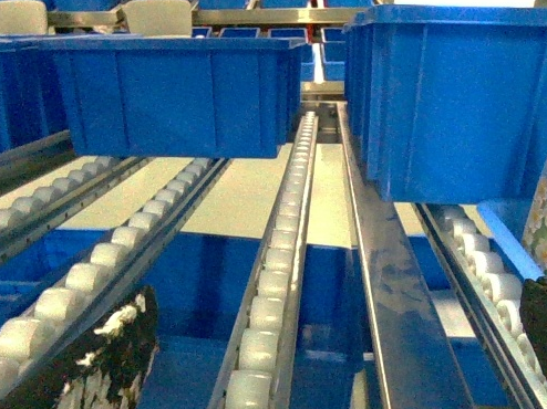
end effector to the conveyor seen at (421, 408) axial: 1.8 in
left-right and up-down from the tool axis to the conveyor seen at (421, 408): 1.7 in right / 4.4 in down
